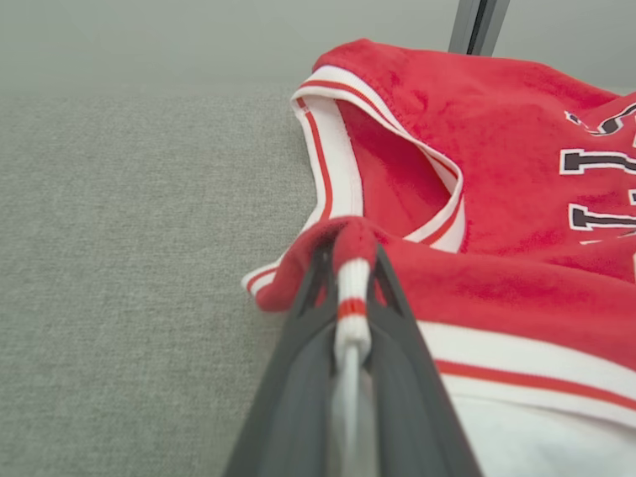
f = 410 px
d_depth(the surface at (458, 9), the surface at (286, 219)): 0.315 m
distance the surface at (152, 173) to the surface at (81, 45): 0.440 m
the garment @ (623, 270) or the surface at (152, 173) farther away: The surface at (152, 173)
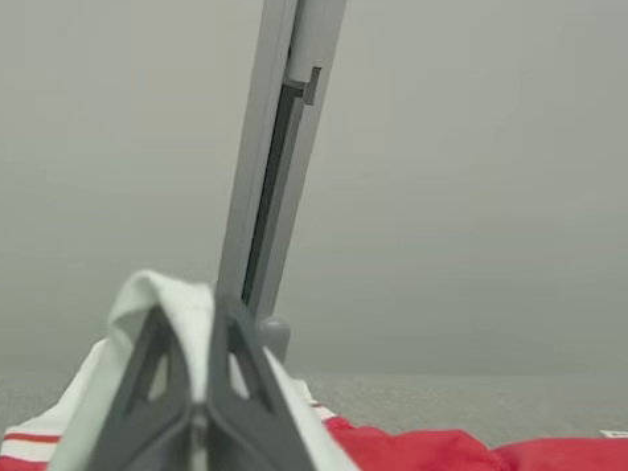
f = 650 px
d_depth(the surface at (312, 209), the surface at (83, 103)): 0.132 m
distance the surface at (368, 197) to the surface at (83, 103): 0.299 m
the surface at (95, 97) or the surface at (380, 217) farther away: The surface at (380, 217)
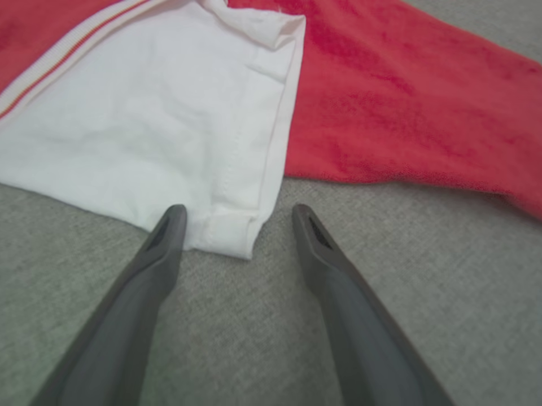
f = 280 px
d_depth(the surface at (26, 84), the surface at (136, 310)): 0.043 m
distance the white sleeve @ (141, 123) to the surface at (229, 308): 0.079 m
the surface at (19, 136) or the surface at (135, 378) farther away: The surface at (19, 136)
